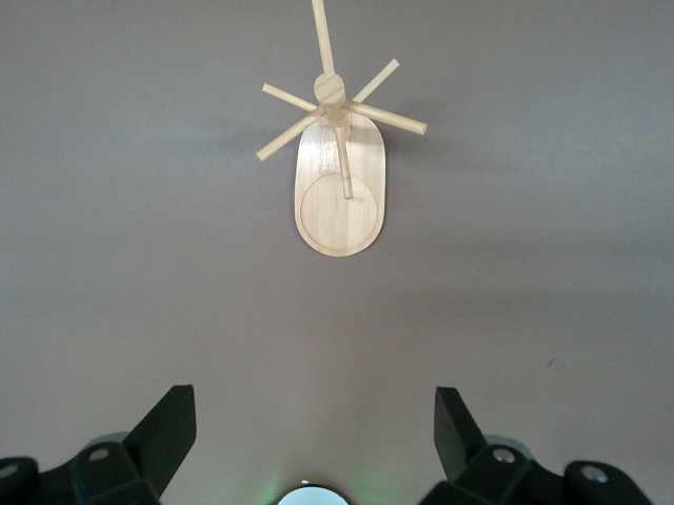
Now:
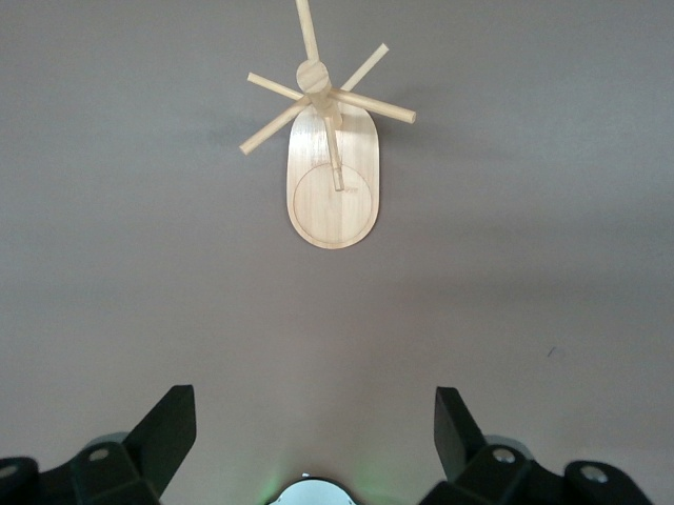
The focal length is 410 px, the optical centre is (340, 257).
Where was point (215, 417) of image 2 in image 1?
[216, 421]
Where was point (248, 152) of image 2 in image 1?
[263, 159]
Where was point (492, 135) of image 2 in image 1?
[495, 149]
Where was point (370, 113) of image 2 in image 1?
[379, 124]
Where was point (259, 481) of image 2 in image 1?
[258, 486]
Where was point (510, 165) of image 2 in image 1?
[512, 179]
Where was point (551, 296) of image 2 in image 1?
[551, 307]
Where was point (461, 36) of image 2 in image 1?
[467, 53]
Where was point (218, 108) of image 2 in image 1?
[230, 117]
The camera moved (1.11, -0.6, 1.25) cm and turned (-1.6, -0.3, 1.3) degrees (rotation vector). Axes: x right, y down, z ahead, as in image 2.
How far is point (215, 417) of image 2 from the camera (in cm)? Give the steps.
In image 1: (216, 421)
Lens distortion: small
Corrected for the turn = (216, 421) rotated by (1.6, 0.3, -1.3) degrees = (223, 410)
Parallax in x = 223 − 215 = 8 px, too small to triangulate
Depth by eye ≈ 70.1 cm
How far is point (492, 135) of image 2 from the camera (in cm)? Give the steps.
In image 1: (495, 149)
Lens distortion: small
Corrected for the turn = (495, 149) rotated by (1.6, 0.3, -1.3) degrees = (496, 133)
Parallax in x = 496 − 492 = 4 px, too small to triangulate
Depth by eye ≈ 59.0 cm
